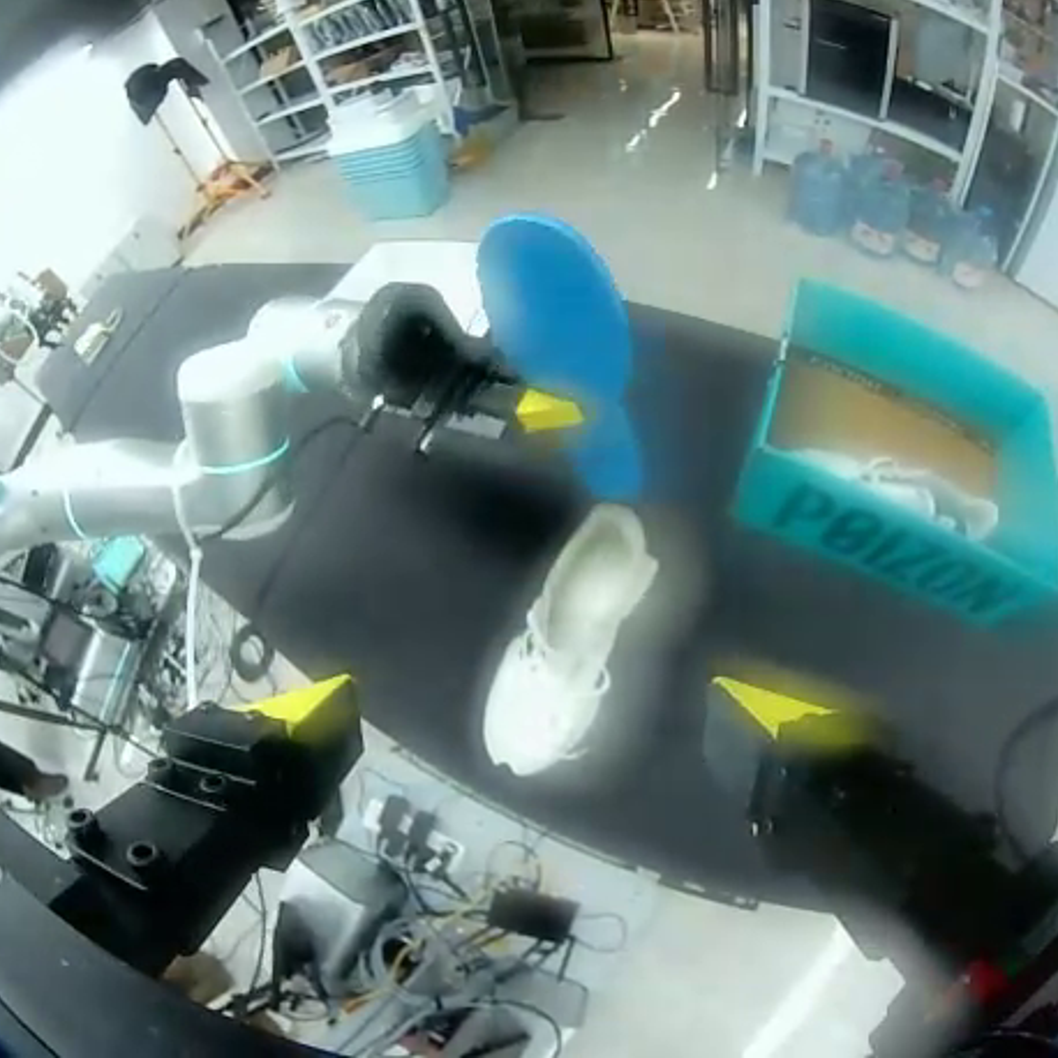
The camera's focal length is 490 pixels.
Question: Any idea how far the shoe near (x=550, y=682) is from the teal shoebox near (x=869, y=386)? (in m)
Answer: Roughly 0.592 meters in a straight line.

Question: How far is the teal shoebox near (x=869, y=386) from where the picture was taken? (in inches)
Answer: The teal shoebox near (x=869, y=386) sits about 22.5 inches away.

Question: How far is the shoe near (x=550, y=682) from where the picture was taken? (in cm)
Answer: Roughly 42.0 centimeters from the viewpoint.

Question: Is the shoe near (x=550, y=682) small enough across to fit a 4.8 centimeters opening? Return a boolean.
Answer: false

